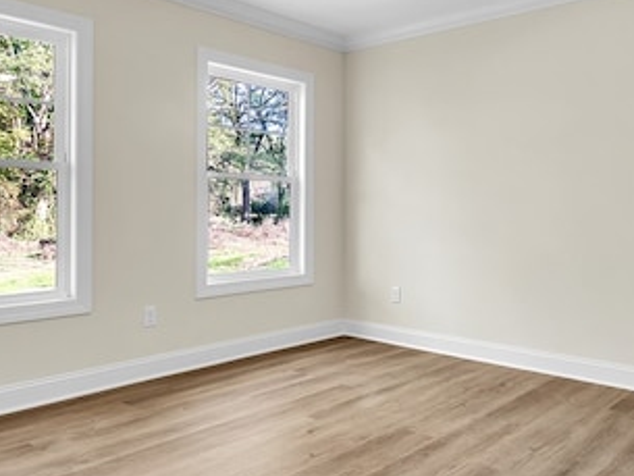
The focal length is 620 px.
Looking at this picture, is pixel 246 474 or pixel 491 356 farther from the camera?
pixel 491 356

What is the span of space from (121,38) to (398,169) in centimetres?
230

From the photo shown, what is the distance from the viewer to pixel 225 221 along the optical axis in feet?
15.7

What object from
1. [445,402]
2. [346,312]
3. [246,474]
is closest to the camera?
[246,474]

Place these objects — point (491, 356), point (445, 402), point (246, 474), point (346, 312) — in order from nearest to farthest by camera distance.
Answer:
point (246, 474), point (445, 402), point (491, 356), point (346, 312)

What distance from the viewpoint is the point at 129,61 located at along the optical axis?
13.4 ft

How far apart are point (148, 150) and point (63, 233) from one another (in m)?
0.74

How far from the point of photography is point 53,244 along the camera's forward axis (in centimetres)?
391

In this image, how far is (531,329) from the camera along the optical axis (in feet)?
14.0

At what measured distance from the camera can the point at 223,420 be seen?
3412 mm

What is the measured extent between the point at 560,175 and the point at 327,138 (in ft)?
6.85

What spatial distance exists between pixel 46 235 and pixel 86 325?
585 millimetres

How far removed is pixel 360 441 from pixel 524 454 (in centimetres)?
77

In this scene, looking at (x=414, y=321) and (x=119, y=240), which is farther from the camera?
(x=414, y=321)

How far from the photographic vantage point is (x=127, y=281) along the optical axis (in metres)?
4.15

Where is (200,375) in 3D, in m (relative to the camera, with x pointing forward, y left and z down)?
(4.33, 0.75, 0.90)

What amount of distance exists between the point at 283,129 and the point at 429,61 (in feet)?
4.33

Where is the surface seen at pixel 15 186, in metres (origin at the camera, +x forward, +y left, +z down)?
(3.74, 1.69, -0.31)

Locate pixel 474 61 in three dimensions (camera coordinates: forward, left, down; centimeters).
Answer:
(450, -120, -133)

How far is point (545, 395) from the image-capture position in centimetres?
368

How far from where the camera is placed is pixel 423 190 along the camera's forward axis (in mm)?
4908

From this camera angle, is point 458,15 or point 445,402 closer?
point 445,402

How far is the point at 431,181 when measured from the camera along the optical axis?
4846mm
